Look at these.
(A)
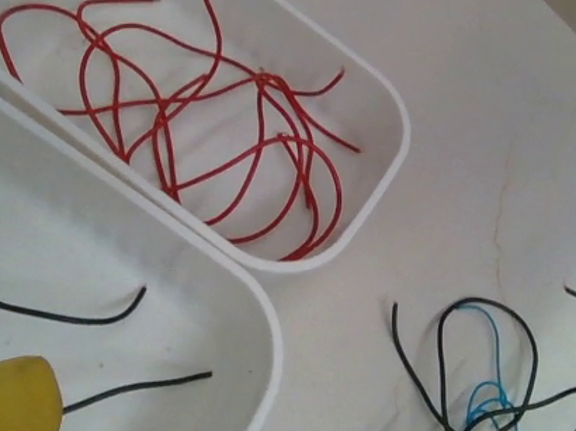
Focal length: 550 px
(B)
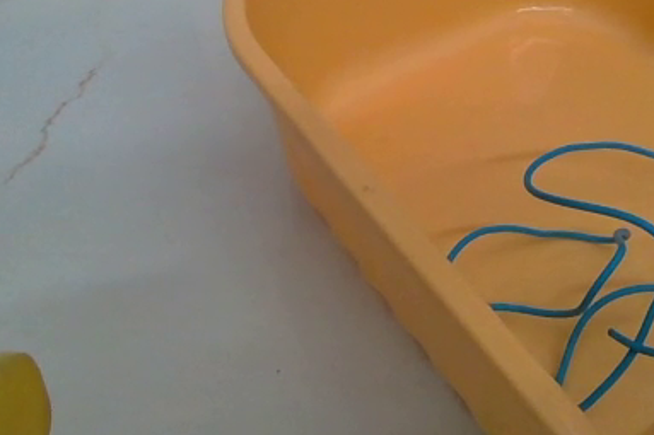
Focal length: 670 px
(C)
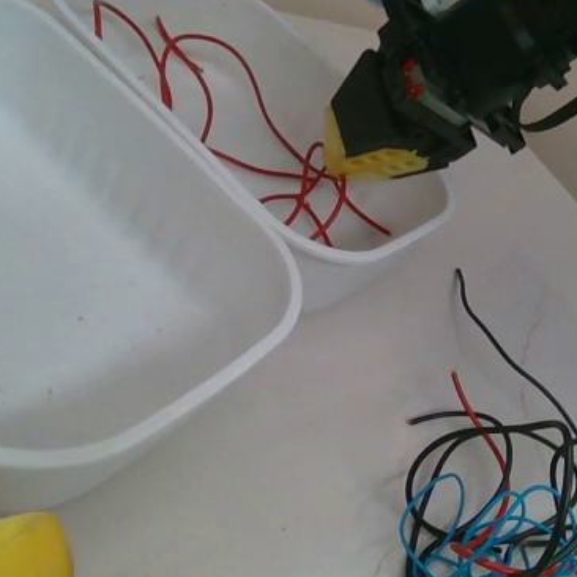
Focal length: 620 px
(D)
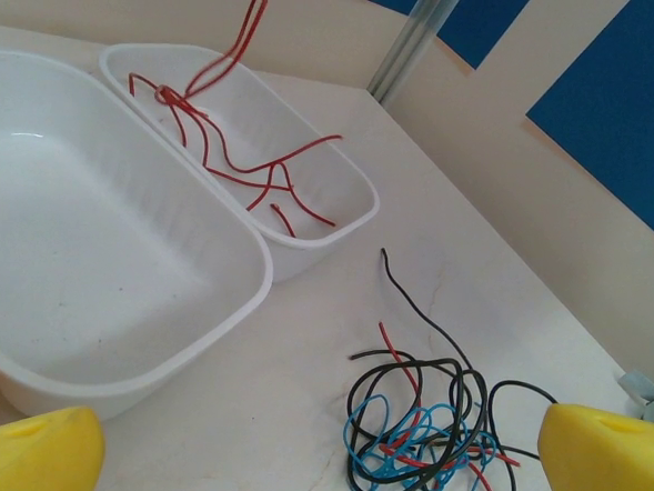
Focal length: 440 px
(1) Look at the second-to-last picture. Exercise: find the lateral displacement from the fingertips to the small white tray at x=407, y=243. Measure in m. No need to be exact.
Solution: right: 0.02
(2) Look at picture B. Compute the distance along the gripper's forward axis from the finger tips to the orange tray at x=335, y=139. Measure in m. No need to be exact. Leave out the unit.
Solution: 0.05
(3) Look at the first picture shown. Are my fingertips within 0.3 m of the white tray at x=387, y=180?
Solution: Yep.
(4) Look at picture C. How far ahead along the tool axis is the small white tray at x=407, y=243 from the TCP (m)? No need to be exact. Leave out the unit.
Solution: 0.25
